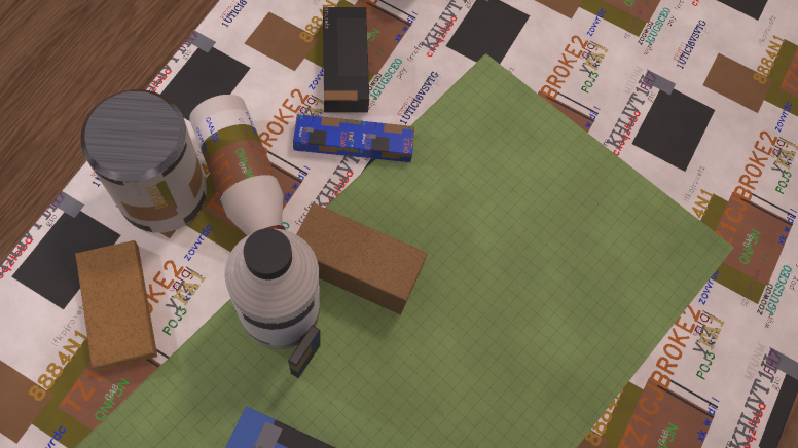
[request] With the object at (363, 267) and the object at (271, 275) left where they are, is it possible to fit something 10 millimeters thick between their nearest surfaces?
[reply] No
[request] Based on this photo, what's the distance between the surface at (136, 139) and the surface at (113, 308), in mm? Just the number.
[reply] 140
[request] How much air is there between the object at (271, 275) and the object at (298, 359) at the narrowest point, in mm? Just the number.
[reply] 5
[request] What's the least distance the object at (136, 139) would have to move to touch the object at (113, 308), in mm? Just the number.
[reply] 13
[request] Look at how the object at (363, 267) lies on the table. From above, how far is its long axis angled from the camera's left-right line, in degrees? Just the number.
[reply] 23
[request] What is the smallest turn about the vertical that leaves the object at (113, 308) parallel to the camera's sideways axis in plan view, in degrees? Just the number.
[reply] 74
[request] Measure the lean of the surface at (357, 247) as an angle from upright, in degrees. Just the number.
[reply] 90
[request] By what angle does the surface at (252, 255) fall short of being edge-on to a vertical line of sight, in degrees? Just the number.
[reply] 90
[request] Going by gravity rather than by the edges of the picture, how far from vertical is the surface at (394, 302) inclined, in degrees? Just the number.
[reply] 0
